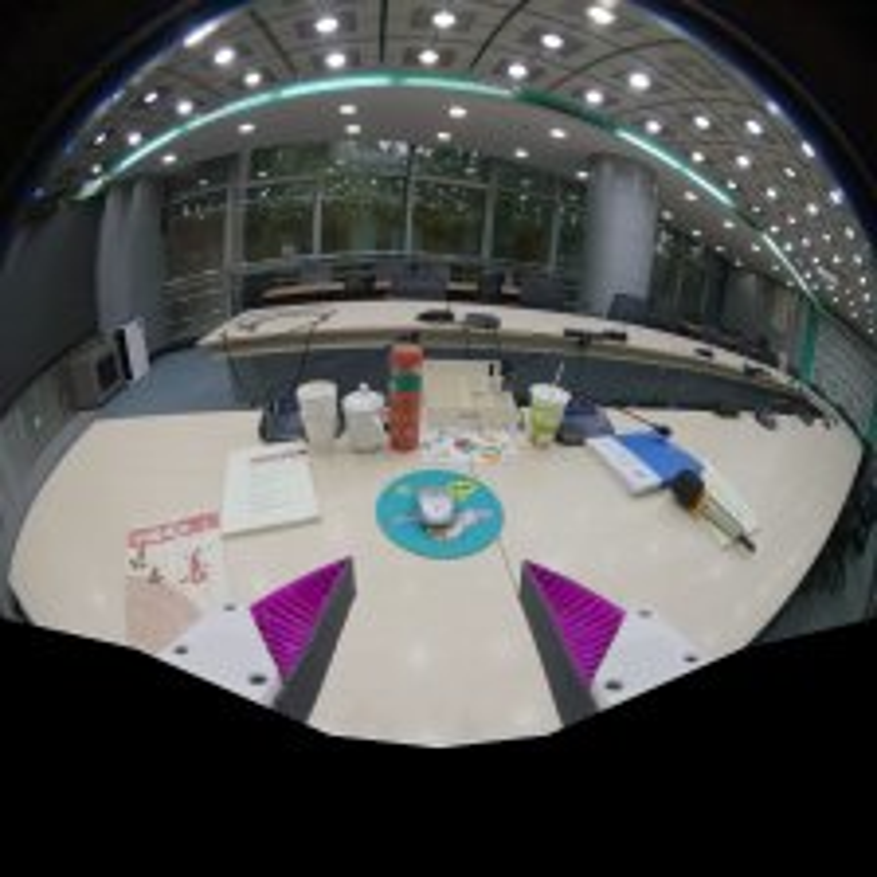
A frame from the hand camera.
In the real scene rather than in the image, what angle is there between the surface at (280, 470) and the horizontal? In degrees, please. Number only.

1

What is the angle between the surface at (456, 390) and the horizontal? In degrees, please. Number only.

34

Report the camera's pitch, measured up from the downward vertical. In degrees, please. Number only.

59

